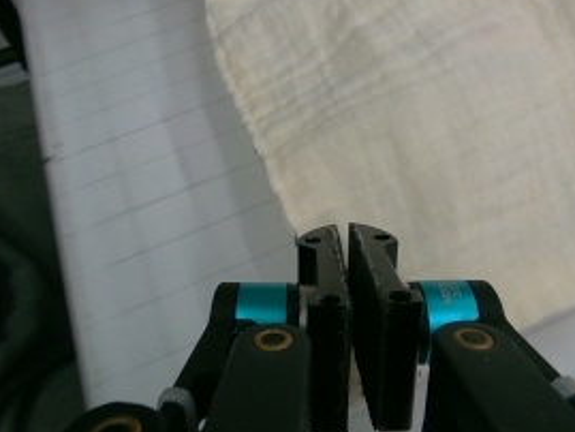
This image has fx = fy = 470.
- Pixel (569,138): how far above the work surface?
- approx. 0.0 cm
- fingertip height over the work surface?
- approx. 3.3 cm
